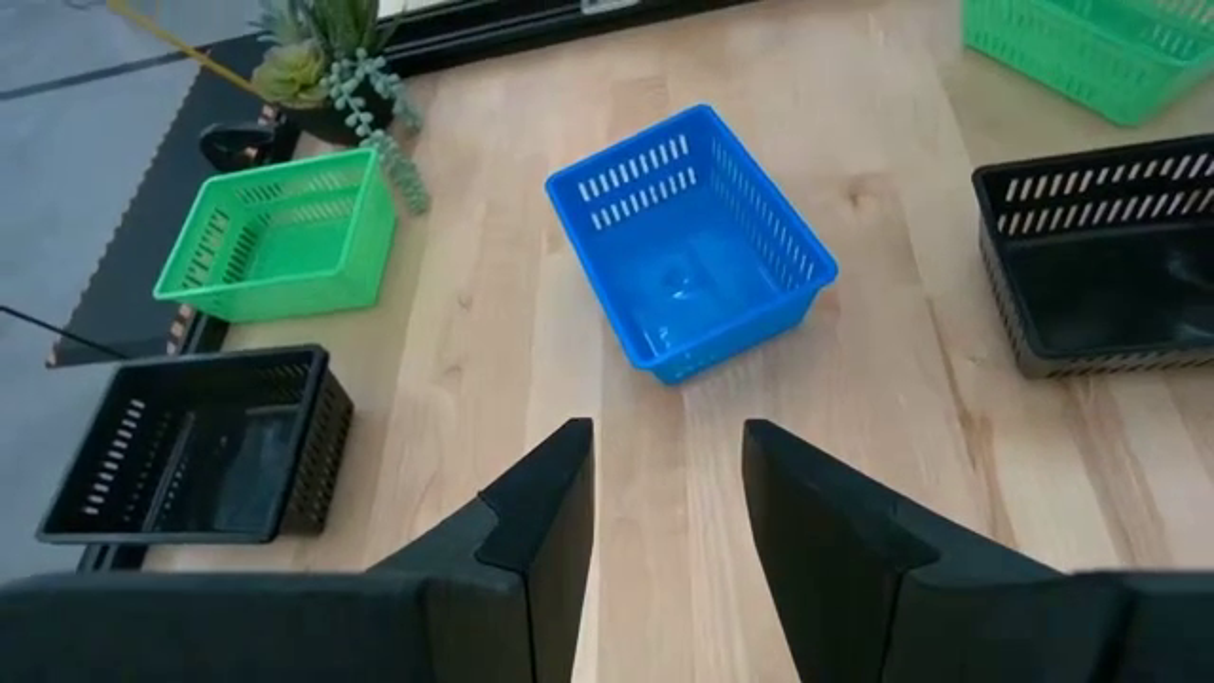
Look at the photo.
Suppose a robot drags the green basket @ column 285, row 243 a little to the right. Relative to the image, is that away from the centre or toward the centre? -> Toward the centre.
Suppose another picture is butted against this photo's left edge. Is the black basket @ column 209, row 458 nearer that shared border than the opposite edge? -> Yes.
